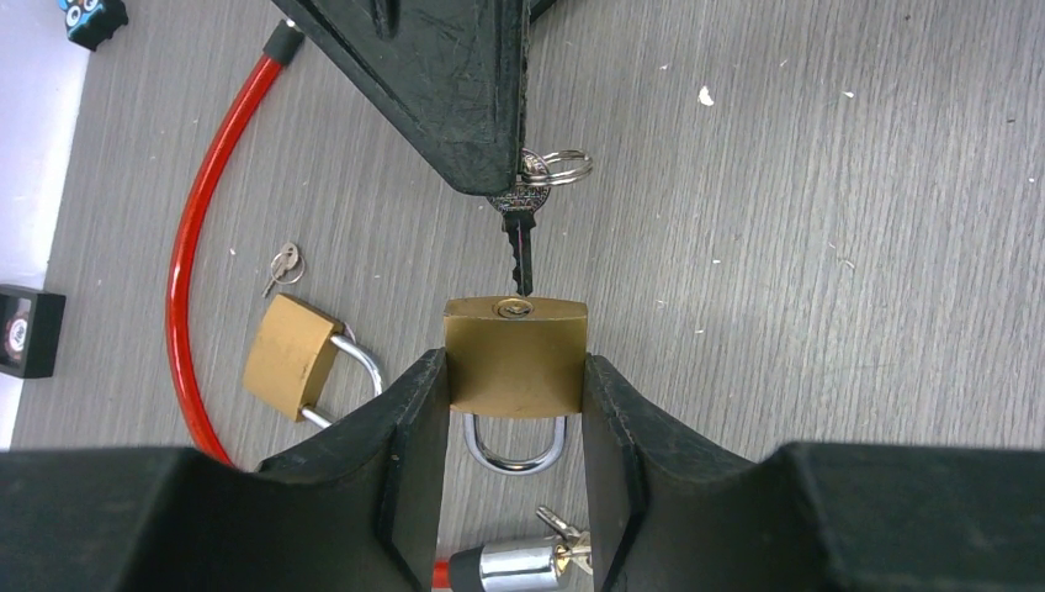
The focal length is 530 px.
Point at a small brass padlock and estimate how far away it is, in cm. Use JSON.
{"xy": [516, 339], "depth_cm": 13.3}
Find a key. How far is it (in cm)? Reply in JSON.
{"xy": [285, 262], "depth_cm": 35.1}
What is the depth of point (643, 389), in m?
0.264
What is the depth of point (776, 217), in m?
0.249
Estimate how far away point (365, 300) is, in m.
0.328
